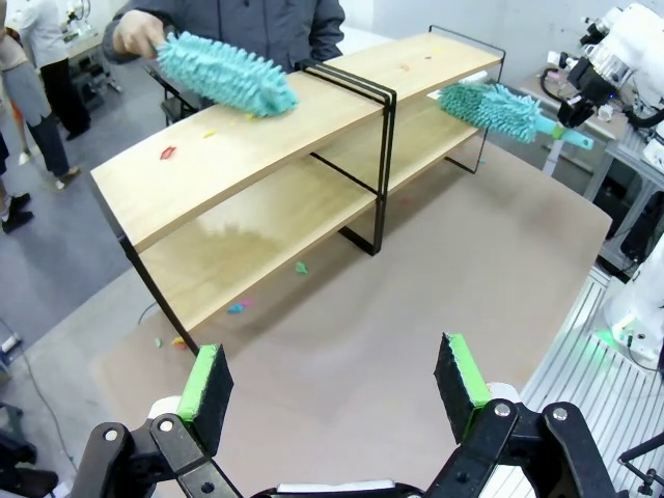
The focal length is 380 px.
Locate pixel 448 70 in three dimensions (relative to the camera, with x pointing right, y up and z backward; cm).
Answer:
(22.1, 34.9, -63.3)

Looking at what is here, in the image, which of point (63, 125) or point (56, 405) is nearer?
point (56, 405)

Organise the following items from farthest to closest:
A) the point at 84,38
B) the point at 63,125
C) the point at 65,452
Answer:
the point at 63,125 → the point at 84,38 → the point at 65,452

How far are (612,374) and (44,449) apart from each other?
203.7cm

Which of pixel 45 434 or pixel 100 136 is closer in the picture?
pixel 45 434

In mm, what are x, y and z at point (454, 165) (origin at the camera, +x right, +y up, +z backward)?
(338, 245, -981)

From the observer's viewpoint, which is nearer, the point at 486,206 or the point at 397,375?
the point at 397,375

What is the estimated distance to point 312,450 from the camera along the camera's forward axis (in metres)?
0.53

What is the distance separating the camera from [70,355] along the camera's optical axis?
4.639 feet

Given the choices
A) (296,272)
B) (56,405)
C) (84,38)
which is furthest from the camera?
(84,38)

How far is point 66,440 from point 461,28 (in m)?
3.73

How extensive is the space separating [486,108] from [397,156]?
10.03 inches

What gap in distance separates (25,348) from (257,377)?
167.8cm

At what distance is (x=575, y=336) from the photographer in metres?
0.79

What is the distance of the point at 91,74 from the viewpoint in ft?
9.49

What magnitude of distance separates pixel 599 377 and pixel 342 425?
64.3 cm

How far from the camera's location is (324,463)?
1.705 feet

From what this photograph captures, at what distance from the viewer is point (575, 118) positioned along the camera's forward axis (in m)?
0.60

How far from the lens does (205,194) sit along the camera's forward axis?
15.87 inches

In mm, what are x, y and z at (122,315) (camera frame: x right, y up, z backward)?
(-976, -287, -1559)

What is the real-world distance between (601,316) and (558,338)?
167 mm

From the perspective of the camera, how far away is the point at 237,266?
0.56 metres

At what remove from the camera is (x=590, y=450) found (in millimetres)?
72
